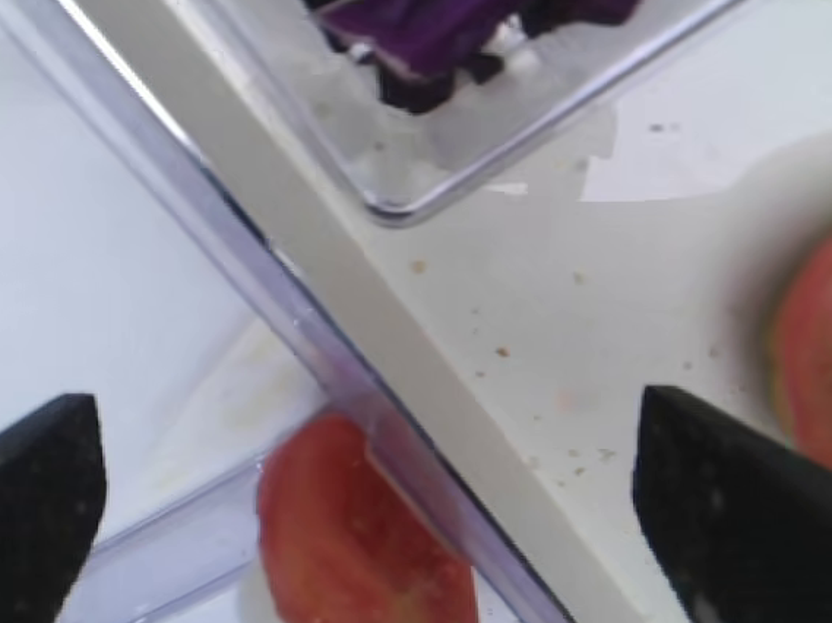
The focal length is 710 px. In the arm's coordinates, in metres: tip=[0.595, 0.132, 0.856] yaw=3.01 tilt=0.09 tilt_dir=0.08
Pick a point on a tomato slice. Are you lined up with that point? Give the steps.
Tomato slice: pixel (358, 572)
Going straight down, the gripper lands at: (391, 281)
Gap right in the picture ≈ -0.004 m
Gap up in the picture ≈ -0.053 m
Picture right, in the arm's axes = (cos(yaw), sin(yaw)) = (cos(3.01), sin(3.01)) = (-0.991, 0.131)
Picture up, in the arm's axes = (-sin(yaw), cos(yaw)) = (-0.131, -0.991)
Move = gap right · picture right + gap up · picture up = -0.004 · (-0.991, 0.131) + (-0.053) · (-0.131, -0.991) = (0.011, 0.052) m
Goal = tip + move = (0.595, 0.132) + (0.011, 0.052) = (0.606, 0.184) m
Length of the move = √(0.011² + 0.052²) = 0.053 m
Lined up (within 0.02 m)? 0.053 ≥ 0.02, so no
